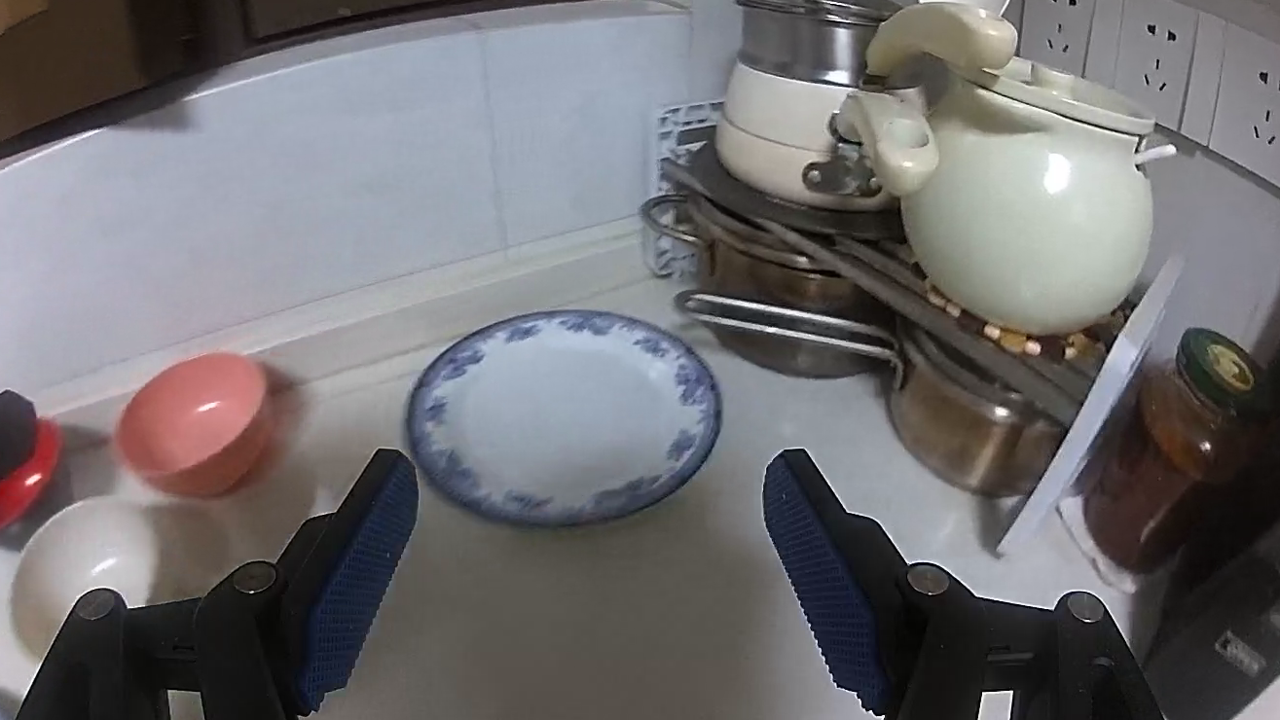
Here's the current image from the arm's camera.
From the camera's own point of view, is the white bowl at (124, 566) toward its left or right?
1. left
2. right
1
To grab the pink bowl at (194, 430), should the gripper move toward the right or left side of the image?
1. left
2. right
1
